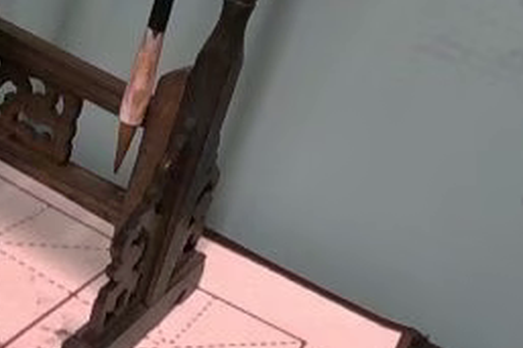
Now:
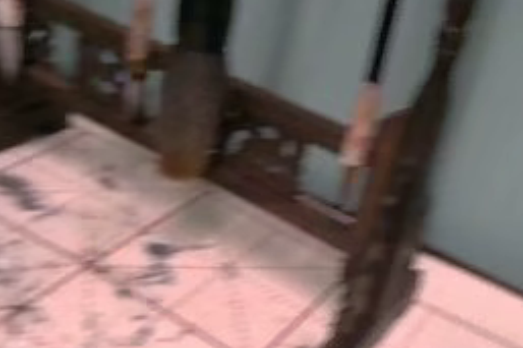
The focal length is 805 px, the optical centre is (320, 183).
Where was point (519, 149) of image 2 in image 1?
[315, 134]
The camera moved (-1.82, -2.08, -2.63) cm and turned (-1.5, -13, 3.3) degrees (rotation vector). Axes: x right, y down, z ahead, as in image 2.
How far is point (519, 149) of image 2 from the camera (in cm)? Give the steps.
Same point in image 1: (315, 134)
Lens distortion: small
Corrected for the turn = (315, 134) rotated by (1.5, 13, -3.3) degrees = (497, 106)
Disparity in y = 106 - 149 = -43 px
Pixels from centre = 106 - 183 = -77 px
Depth = (focal length * move down - pixels from centre * move ahead) / disparity = (805 * (-2.08) - (-77) * (-2.63)) / (-43) = (-1674.4 - 202.51) / (-43) = -1876.91 / (-43) = 43.6 cm
